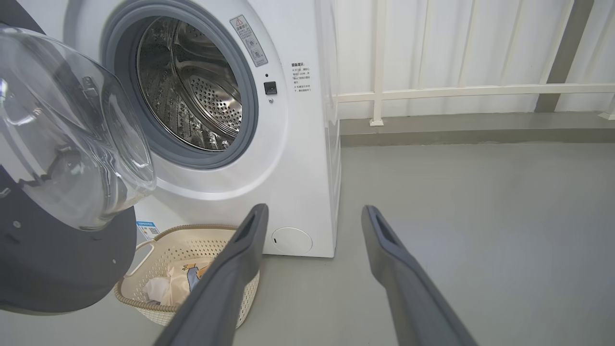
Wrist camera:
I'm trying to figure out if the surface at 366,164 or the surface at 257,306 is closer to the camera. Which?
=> the surface at 257,306
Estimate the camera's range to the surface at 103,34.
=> 41.6 cm
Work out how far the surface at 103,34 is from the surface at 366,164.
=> 93.5 cm
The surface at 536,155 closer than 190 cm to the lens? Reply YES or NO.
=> YES
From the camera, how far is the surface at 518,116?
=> 112.7 cm
